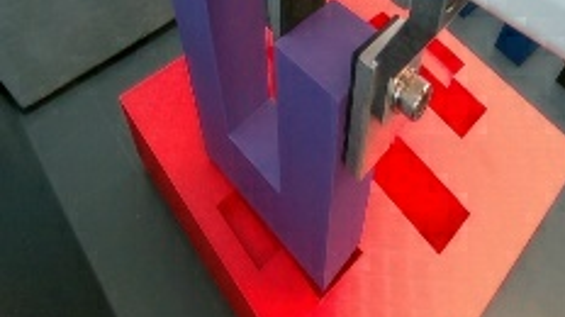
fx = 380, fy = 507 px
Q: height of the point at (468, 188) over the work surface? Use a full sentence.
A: Relative to the work surface, the height of the point at (468, 188) is 53 millimeters.
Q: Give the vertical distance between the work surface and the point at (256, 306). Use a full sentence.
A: Relative to the work surface, the height of the point at (256, 306) is 52 millimeters.
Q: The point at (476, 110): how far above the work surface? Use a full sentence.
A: Relative to the work surface, the height of the point at (476, 110) is 45 millimeters.
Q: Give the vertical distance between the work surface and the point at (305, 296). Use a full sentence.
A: The point at (305, 296) is 52 millimeters above the work surface.
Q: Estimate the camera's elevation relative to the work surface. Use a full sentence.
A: The lens's height over the work surface is 245 millimeters.
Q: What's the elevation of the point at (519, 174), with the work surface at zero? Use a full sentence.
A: The point at (519, 174) is 53 millimeters above the work surface.
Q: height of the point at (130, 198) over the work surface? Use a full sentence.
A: Measured up from the work surface, the point at (130, 198) is at 0 millimeters.
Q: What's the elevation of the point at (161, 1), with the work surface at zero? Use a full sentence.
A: The point at (161, 1) is 18 millimeters above the work surface.
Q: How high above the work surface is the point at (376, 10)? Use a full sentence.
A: Relative to the work surface, the height of the point at (376, 10) is 54 millimeters.
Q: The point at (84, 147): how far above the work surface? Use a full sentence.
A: Measured up from the work surface, the point at (84, 147) is at 0 millimeters.
